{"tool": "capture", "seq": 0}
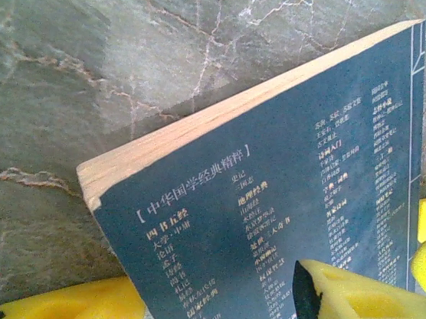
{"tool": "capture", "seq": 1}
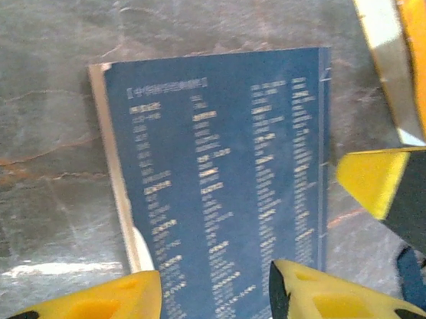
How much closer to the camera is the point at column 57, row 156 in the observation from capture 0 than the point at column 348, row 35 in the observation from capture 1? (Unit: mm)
115 mm
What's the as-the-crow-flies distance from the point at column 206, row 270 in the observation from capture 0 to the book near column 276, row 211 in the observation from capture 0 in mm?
27 mm
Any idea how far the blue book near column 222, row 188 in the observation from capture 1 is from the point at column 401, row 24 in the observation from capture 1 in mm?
151 mm
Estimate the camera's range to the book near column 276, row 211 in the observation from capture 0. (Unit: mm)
90 mm
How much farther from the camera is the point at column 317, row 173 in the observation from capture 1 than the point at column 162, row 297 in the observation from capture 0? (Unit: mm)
105 mm
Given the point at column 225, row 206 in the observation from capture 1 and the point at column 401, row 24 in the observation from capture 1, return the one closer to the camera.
the point at column 225, row 206 in the observation from capture 1
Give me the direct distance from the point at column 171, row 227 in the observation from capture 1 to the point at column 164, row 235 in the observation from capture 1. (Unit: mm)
5 mm
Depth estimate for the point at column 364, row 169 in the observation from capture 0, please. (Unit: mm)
111 mm
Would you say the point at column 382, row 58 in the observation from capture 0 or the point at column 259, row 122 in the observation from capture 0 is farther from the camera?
the point at column 382, row 58 in the observation from capture 0
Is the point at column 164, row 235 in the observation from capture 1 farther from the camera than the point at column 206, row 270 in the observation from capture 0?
yes
